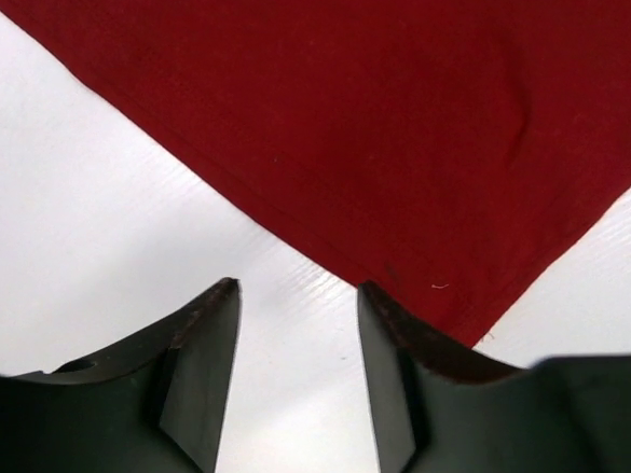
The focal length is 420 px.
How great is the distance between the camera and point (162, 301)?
0.238 meters

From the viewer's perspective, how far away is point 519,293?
220 millimetres

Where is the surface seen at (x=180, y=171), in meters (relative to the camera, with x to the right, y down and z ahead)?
(-0.068, -0.033, 0.213)

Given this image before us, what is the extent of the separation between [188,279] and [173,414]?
0.158 metres

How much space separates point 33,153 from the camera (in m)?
0.215

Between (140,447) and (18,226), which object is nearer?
(140,447)

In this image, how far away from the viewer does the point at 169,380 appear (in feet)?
0.259

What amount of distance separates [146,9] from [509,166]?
0.184 meters

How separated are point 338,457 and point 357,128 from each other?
7.97 inches

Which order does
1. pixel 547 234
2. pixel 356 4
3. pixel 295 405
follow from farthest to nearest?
pixel 295 405, pixel 547 234, pixel 356 4

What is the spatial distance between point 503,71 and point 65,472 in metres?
0.206

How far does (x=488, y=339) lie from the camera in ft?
0.758

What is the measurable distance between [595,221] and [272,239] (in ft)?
0.530

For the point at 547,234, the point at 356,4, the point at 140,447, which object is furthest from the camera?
the point at 547,234

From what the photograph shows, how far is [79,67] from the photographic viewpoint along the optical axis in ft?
0.654

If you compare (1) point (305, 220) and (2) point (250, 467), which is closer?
(1) point (305, 220)

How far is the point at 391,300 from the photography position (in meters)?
0.117

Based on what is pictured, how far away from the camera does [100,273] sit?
23.4 cm

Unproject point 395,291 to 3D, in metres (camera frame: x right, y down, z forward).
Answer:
(0.042, 0.029, 0.224)

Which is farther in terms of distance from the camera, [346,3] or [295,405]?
[295,405]

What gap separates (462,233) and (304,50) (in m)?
0.116

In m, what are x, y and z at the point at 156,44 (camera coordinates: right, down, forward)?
(-0.074, -0.089, 0.194)

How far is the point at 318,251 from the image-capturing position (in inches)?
8.71
